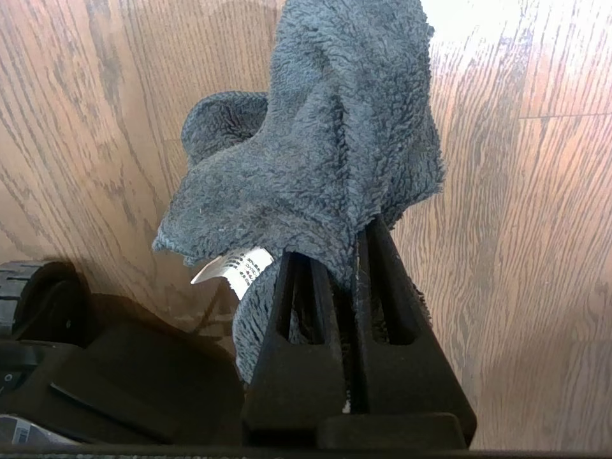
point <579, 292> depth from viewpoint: 0.529 m
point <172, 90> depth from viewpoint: 0.424 m
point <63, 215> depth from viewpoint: 0.492 m
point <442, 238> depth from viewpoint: 0.488 m
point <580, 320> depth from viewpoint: 0.550 m
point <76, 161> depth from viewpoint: 0.461 m
